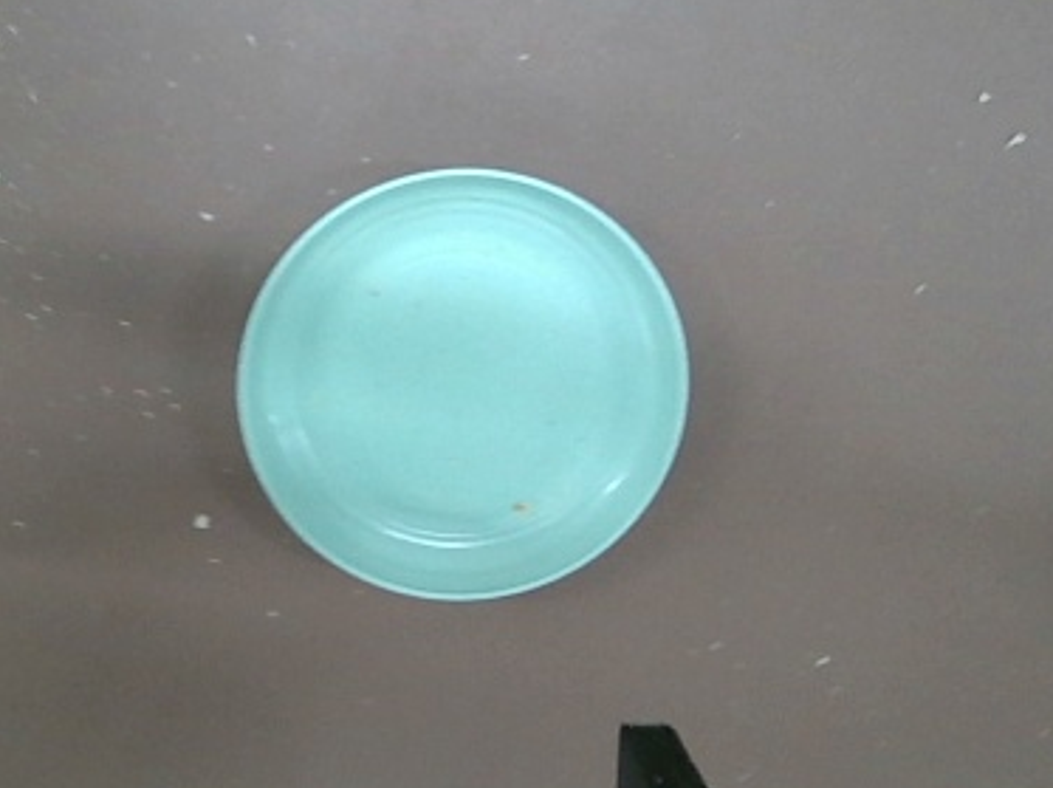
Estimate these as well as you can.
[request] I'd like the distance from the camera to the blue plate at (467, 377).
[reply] 50.4 cm
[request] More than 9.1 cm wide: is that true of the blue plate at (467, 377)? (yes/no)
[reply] yes
